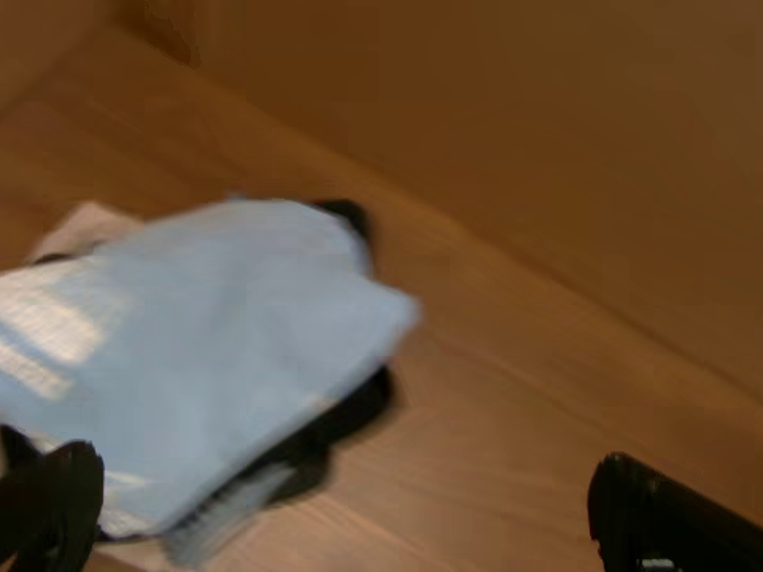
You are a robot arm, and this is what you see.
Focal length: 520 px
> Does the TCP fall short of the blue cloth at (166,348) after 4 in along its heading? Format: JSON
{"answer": true}
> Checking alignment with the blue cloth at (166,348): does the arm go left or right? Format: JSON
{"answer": "left"}
